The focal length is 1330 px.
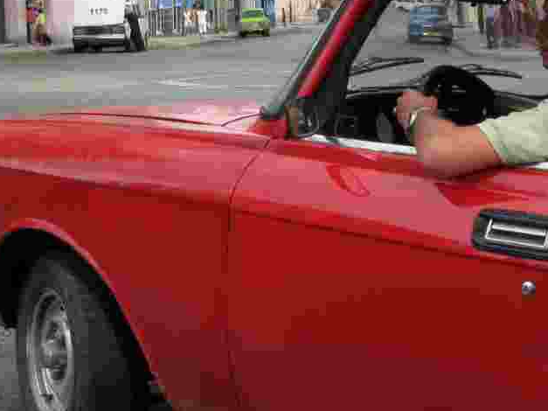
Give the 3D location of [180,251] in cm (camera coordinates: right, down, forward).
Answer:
(-26, 13, 366)

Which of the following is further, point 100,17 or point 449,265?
point 100,17

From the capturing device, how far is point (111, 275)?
390 centimetres

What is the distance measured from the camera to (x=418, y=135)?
3.19m

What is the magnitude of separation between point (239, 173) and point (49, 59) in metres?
34.5

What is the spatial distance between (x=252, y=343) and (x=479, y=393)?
75cm

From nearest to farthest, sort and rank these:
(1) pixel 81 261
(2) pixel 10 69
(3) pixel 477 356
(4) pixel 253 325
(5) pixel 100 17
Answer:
(3) pixel 477 356 → (4) pixel 253 325 → (1) pixel 81 261 → (2) pixel 10 69 → (5) pixel 100 17

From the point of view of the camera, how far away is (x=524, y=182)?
2962mm

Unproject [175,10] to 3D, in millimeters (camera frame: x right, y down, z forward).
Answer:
(-5275, -10441, 71312)

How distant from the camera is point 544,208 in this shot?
2.86m

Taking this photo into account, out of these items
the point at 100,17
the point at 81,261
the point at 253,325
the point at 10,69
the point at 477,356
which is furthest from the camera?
the point at 100,17

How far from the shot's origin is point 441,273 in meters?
2.98

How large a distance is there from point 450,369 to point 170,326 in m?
1.02

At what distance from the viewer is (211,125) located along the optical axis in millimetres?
3972

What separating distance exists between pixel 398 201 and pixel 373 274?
18 centimetres

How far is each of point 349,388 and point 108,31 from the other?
1588 inches

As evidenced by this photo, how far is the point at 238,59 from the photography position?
121 feet

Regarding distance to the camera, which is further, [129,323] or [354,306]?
[129,323]

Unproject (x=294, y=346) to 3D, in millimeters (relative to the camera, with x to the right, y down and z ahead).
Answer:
(51, 356, 3370)

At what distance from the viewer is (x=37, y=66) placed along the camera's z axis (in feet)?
104

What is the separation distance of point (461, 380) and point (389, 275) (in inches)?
11.7

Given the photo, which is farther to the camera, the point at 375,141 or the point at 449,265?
the point at 375,141

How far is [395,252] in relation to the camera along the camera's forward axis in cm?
308
